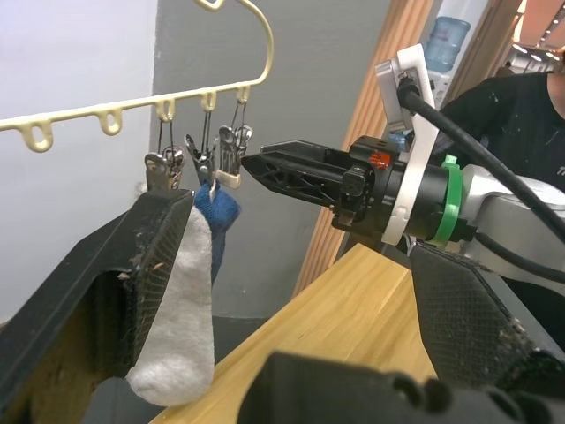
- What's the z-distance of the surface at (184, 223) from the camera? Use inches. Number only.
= 3.6
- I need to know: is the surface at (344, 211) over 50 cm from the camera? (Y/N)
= N
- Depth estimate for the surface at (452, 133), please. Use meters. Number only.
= 0.157
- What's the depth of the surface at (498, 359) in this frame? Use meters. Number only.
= 0.067
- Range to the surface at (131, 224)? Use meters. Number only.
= 0.072
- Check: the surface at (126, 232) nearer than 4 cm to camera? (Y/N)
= N
